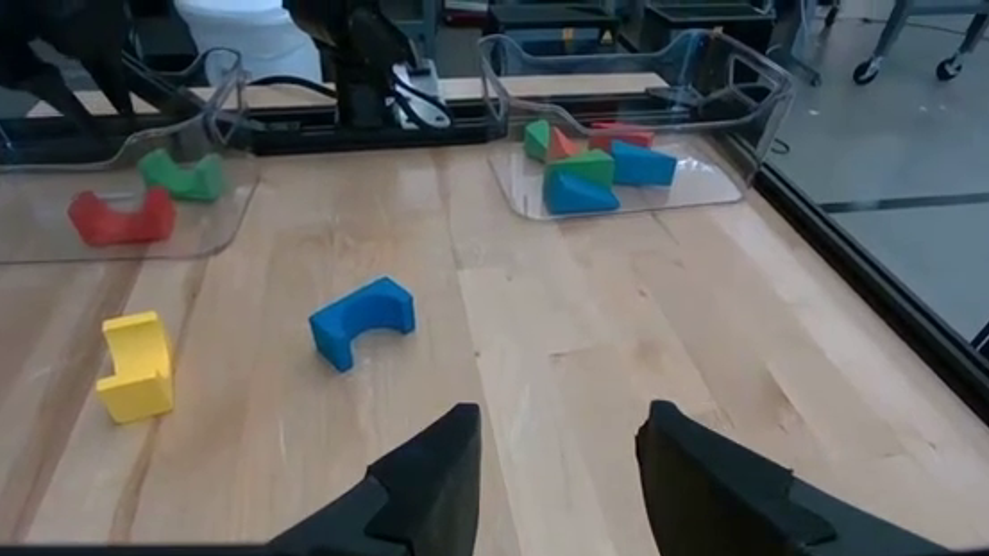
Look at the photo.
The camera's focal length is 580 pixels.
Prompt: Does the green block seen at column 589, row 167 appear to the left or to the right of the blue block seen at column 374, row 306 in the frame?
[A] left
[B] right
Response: B

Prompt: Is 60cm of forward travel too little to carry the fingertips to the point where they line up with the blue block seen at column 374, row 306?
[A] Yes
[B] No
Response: B

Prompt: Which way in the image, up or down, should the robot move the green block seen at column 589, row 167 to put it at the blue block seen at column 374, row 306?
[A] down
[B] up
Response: A

